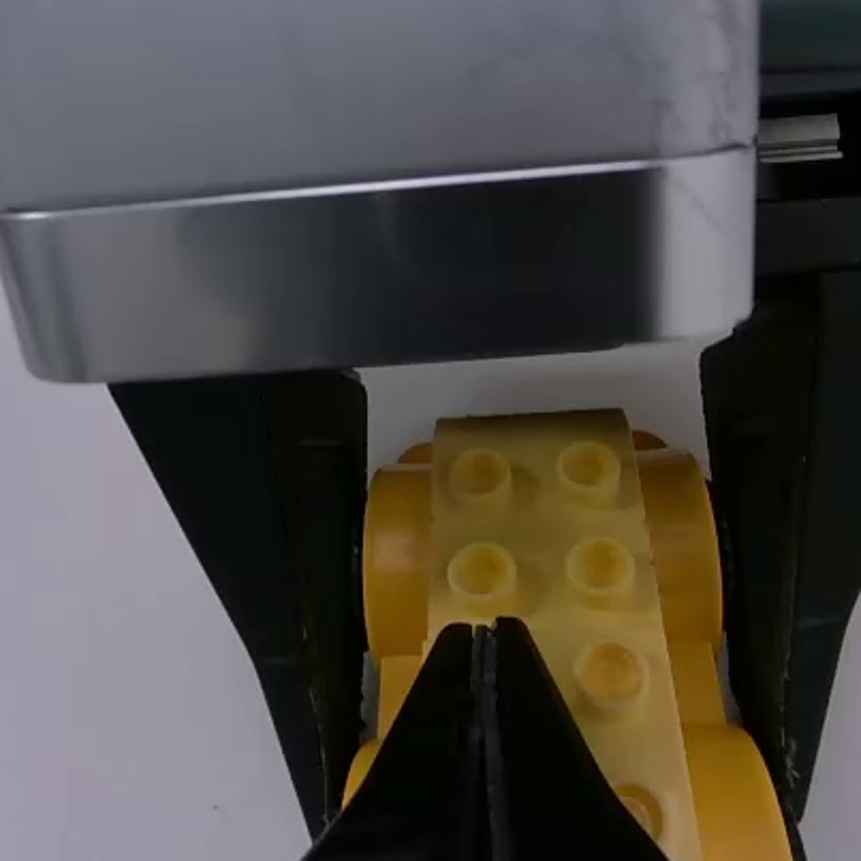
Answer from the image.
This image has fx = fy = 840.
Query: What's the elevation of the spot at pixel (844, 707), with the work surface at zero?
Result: 0.000 m
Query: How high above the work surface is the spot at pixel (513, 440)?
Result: 0.040 m
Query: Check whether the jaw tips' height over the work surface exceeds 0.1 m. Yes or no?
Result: No
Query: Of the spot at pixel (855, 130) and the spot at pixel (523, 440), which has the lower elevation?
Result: The spot at pixel (523, 440)
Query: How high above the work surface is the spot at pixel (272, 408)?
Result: 0.064 m
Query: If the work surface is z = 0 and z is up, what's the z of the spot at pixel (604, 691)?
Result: 0.040 m
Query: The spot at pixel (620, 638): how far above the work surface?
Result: 0.039 m
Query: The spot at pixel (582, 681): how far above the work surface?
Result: 0.041 m
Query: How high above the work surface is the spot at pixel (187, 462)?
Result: 0.061 m
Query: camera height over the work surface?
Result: 0.145 m
